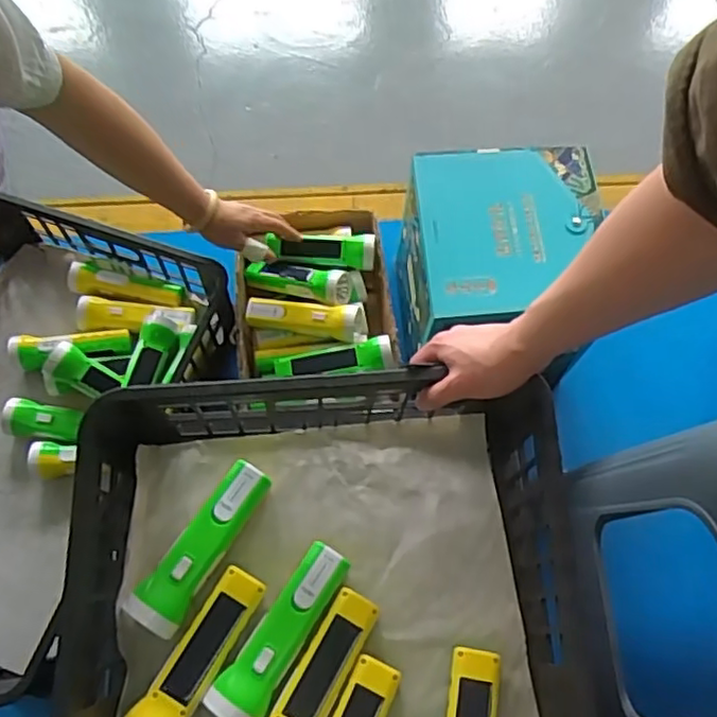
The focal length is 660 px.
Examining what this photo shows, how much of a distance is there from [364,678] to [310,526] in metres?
0.14

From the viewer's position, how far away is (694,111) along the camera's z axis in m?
0.30

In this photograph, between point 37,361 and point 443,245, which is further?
point 37,361

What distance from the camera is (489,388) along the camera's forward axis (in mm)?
556

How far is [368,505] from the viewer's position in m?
0.66

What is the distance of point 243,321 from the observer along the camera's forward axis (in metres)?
0.96

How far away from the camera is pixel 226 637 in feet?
1.93

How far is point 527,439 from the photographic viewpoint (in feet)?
2.00

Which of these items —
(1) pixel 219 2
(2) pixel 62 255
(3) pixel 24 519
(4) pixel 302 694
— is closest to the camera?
(4) pixel 302 694

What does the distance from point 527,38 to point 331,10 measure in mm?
381

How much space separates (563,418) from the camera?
1.08 meters

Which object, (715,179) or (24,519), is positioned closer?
(715,179)

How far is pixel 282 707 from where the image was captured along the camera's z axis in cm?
56.5

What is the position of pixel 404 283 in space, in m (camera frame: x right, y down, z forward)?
(0.067, -0.109, 0.966)

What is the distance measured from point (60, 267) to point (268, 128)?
0.44 meters

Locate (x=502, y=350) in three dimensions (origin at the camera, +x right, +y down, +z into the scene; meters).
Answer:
(0.117, -0.006, 0.541)

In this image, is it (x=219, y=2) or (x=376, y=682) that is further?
(x=219, y=2)

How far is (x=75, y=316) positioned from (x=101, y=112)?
1.234 feet

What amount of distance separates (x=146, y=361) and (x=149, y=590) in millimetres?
408

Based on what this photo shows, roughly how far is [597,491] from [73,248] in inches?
32.16

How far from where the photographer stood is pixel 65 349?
2.977 ft

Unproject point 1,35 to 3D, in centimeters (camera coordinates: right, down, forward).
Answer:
(-31.9, -28.9, 59.1)

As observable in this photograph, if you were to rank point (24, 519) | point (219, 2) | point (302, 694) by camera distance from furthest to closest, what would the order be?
point (219, 2) → point (24, 519) → point (302, 694)
